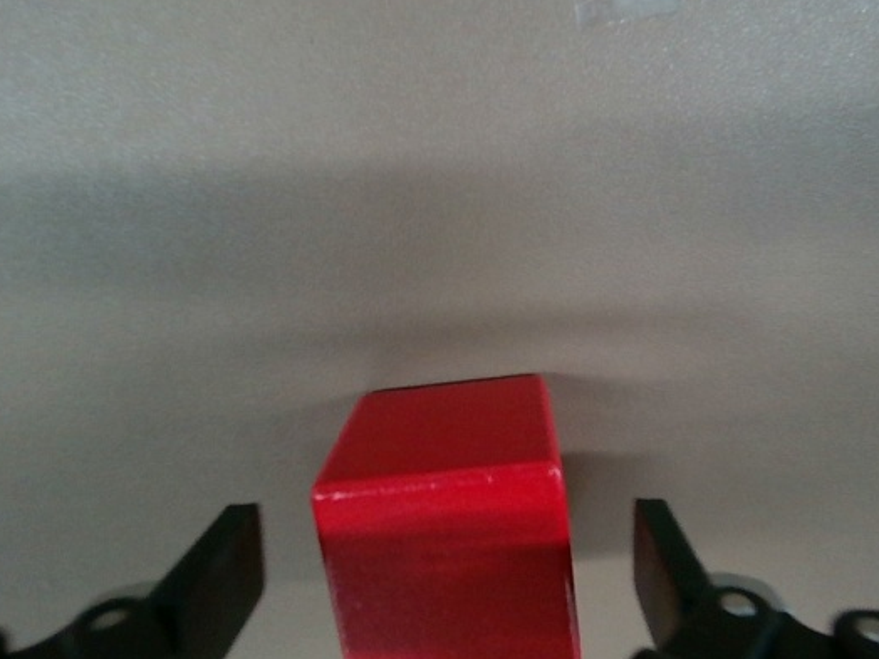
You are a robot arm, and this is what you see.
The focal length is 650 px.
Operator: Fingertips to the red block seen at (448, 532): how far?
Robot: About 4 centimetres straight-line.
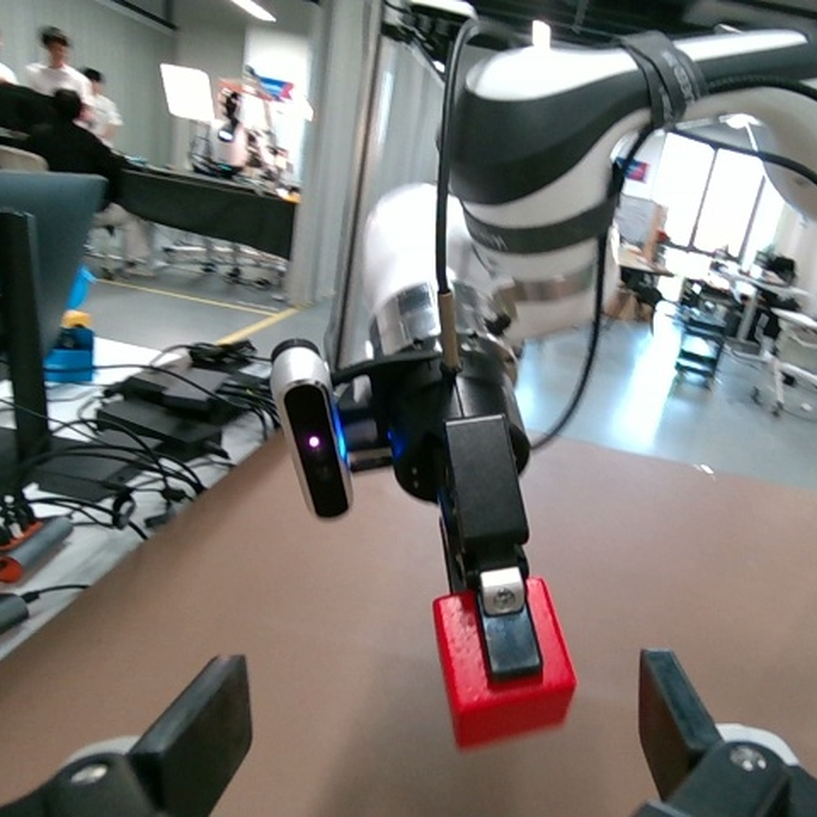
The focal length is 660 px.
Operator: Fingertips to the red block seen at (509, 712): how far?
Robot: About 16 centimetres straight-line.
